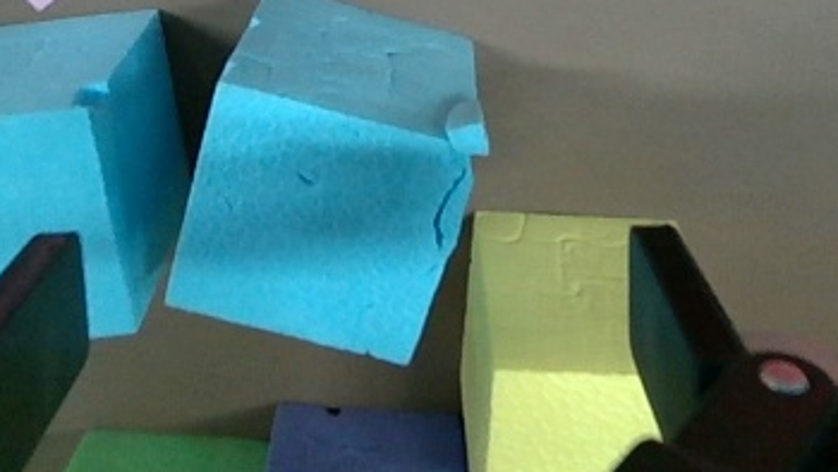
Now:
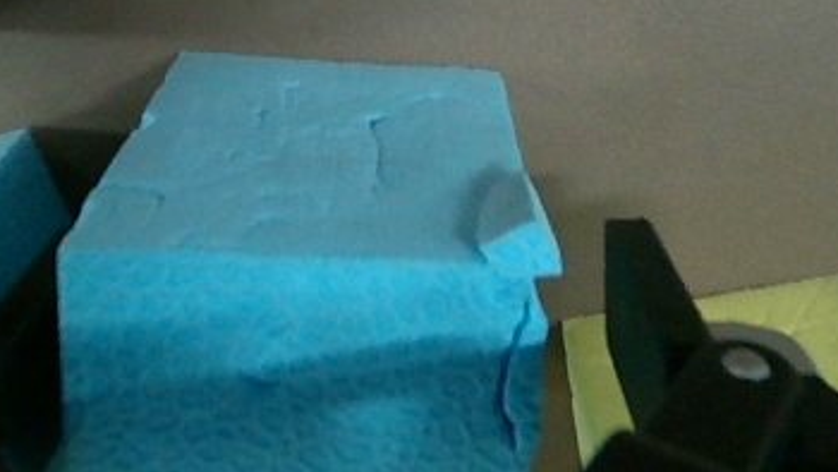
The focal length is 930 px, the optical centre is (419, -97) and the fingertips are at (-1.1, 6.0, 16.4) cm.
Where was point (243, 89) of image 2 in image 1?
[311, 16]
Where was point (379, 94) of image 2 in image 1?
[395, 37]
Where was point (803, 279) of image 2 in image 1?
[638, 217]
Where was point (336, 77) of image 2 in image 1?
[369, 21]
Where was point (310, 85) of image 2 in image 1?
[352, 22]
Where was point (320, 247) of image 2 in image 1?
[357, 113]
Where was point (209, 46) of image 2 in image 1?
out of view
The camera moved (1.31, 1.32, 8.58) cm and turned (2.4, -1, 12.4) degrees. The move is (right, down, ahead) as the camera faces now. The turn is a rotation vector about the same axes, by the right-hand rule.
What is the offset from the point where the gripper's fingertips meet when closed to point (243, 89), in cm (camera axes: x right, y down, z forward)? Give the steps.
Same point in image 1: (311, 16)
Lens distortion: small
Without the rotation = (311, 16) rotated by (-2.4, 1, -12.4) degrees = (358, 74)
Parallax in x = 358 - 243 = 115 px
Pixels from centre = 358 - 419 = -61 px
Depth = (focal length * move right - pixels from centre * move ahead) / parallax = (930 * 1.31 - (-61) * 8.58) / 115 = (1218.3 - (-523.38)) / 115 = 1741.68 / 115 = 15.1 cm
Right of the camera = (x - centre x) * depth / focal length = (243 - 419) * 15.1 / 930 = -2.9 cm
Down from the camera = (y - centre y) * depth / focal length = (89 - (-97)) * 15.1 / 930 = 3.0 cm
Offset = (right, down, depth) - fingertips = (-2.9, 3.0, 15.1) - (-1.1, 6.0, 16.4) = (-1.8, -3.0, -1.3) cm
Between the fingers? no
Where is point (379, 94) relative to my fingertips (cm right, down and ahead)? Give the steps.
Same point in image 1: (395, 37)
Lens distortion: small
Without the rotation = (395, 37) rotated by (-2.4, 1, -12.4) degrees = (445, 77)
Parallax in x = 445 - 379 = 66 px
Pixels from centre = 445 - 419 = 26 px
Depth = (focal length * move right - pixels from centre * move ahead) / parallax = (930 * 1.31 - 26 * 8.58) / 66 = (1218.3 - 223.08) / 66 = 995.22 / 66 = 15.1 cm
Right of the camera = (x - centre x) * depth / focal length = (379 - 419) * 15.1 / 930 = -0.6 cm
Down from the camera = (y - centre y) * depth / focal length = (94 - (-97)) * 15.1 / 930 = 3.1 cm
Offset = (right, down, depth) - fingertips = (-0.6, 3.1, 15.1) - (-1.1, 6.0, 16.4) = (0.5, -2.9, -1.3) cm
Between the fingers? no
